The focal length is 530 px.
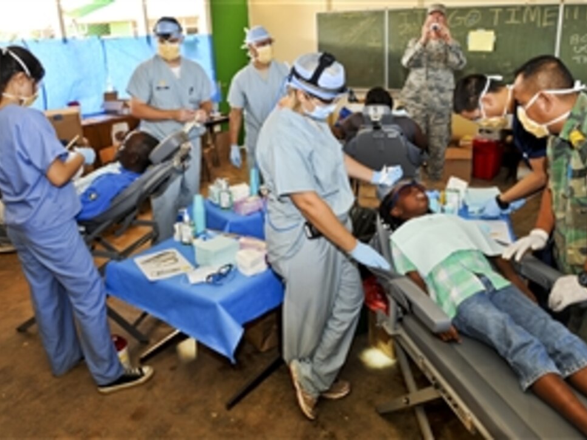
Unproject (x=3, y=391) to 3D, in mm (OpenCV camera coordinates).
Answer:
(-1305, 772, 2414)

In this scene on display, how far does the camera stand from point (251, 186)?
2881mm

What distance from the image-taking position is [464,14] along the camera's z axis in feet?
15.8

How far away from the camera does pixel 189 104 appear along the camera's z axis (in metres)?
3.35

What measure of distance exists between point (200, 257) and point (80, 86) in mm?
3917

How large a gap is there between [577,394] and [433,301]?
476mm

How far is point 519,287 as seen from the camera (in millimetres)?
2011

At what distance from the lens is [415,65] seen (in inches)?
187

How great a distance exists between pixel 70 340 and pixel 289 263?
1.24 m

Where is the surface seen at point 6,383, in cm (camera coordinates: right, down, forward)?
(-132, 75, 247)

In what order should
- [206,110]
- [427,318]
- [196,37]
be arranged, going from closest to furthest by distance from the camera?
[427,318] → [206,110] → [196,37]

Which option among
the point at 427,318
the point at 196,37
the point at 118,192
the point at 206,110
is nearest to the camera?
the point at 427,318

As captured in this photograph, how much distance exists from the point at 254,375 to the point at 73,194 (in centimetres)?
109

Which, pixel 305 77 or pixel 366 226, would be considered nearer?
pixel 305 77

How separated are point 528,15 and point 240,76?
8.71ft

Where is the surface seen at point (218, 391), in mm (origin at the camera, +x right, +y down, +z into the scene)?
(-326, 751, 2325)

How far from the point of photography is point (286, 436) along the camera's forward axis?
2.04 m

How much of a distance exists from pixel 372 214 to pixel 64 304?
1503mm

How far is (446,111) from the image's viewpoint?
4.77 m

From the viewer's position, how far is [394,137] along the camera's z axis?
2895 mm

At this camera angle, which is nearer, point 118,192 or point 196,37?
point 118,192

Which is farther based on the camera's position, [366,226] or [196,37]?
[196,37]

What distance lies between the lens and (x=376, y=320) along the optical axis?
90.0 inches
